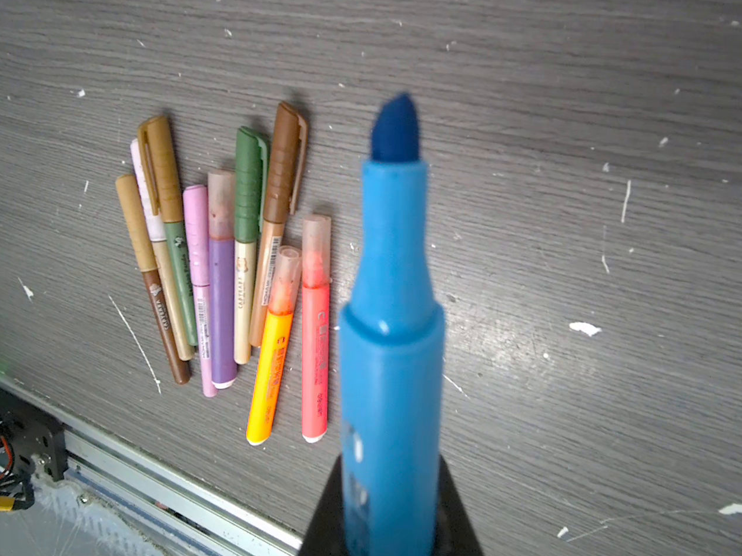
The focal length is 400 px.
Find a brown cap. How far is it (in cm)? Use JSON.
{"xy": [289, 136], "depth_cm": 20.0}
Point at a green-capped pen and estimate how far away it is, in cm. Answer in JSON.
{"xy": [250, 141], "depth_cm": 20.8}
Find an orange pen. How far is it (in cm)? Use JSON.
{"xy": [289, 261], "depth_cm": 21.8}
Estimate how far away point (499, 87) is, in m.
0.17
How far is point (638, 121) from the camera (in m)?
0.16
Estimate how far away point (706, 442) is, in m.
0.18
